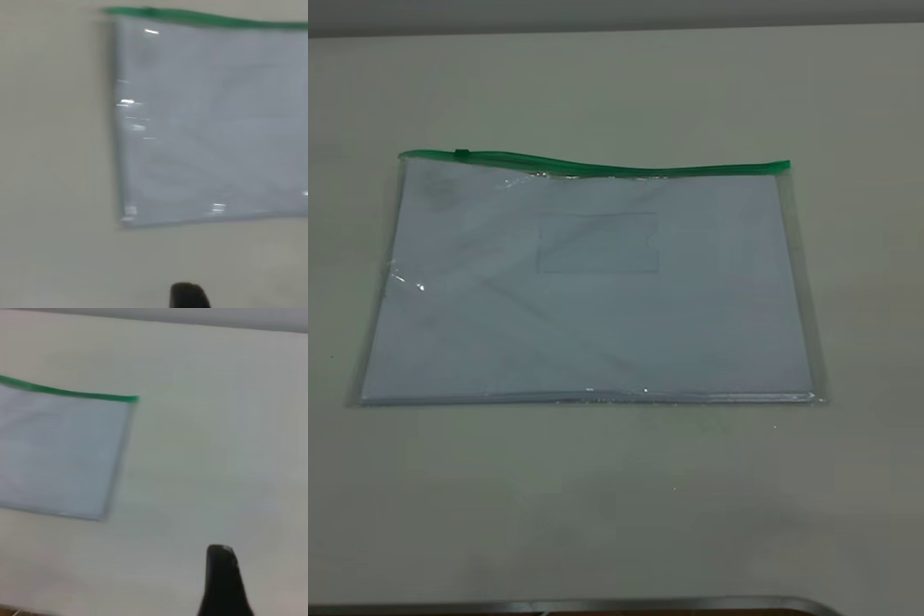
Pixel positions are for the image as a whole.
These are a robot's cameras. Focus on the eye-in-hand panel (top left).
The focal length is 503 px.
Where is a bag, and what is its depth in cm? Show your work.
Pixel: (235, 122)
Opposite edges: (232, 18), (247, 219)
Span in pixels = √((247 - 232)² + (219 - 18)²) = 202 px
Real span ≈ 23.6 cm
Depth = focal length × real span / span in pixels = 503 × 23.6 / 202 = 58.8 cm
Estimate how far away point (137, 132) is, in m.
0.53
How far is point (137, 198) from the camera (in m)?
0.51
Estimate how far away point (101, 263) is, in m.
0.48
